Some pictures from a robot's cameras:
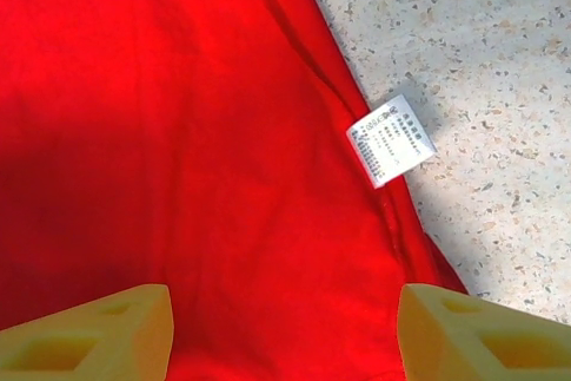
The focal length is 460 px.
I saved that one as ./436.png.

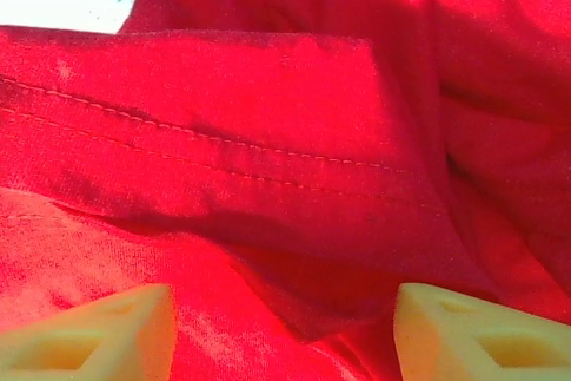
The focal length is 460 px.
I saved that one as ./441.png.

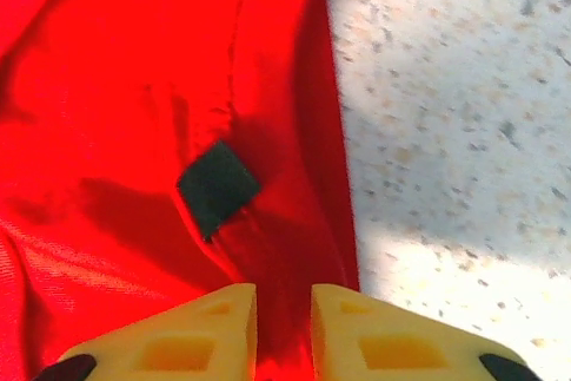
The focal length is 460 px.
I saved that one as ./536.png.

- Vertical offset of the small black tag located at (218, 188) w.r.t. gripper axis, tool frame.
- 3 millimetres up
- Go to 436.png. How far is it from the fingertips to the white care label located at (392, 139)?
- around 124 millimetres
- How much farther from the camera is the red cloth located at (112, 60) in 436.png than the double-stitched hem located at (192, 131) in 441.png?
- 172 millimetres
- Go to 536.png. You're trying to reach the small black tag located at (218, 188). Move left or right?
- left
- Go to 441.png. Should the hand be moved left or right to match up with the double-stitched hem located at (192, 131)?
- left
